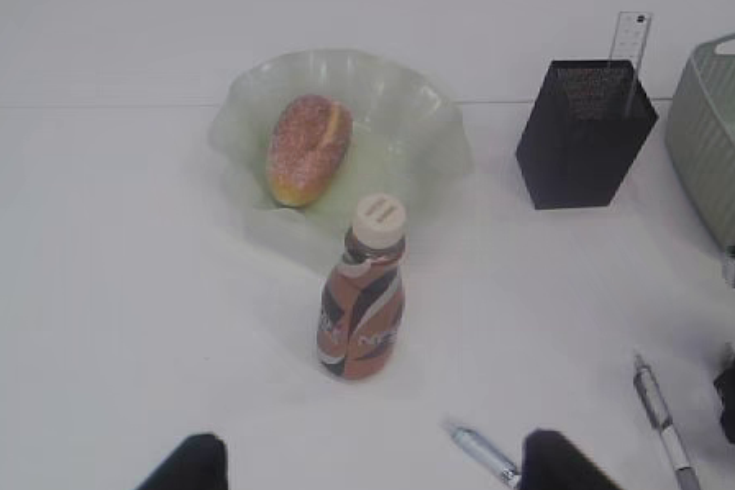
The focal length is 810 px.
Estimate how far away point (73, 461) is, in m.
0.542
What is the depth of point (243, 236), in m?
0.665
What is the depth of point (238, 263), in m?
0.650
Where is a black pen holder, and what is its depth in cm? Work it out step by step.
Location: (589, 125)
Edge pixels: (556, 207), (615, 61)
Size in pixels = sqrt((615 - 556)**2 + (207 - 61)**2) = 157 px
Physical size ~ 13.0 cm
Depth = focal length * physical size / size in pixels = 810 * 13.0 / 157 = 67.1 cm
